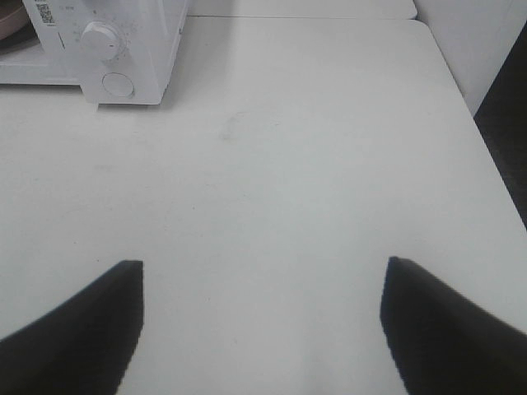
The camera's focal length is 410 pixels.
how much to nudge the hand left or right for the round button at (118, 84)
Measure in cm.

left: 16.3

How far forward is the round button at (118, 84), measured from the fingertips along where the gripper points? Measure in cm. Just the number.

40.0

